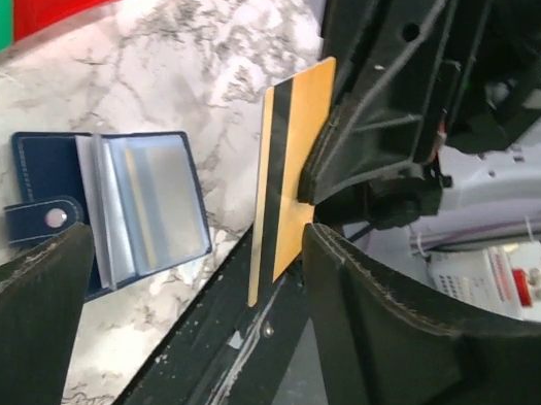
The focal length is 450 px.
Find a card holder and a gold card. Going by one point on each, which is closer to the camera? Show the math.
Card holder: at (111, 181), depth: about 30.1 cm
Gold card: at (299, 97), depth: about 14.8 cm
Comparison: 14.8 < 30.1
Closer to the camera: gold card
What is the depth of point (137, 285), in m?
0.307
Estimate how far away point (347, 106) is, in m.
0.177
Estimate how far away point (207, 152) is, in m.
0.401
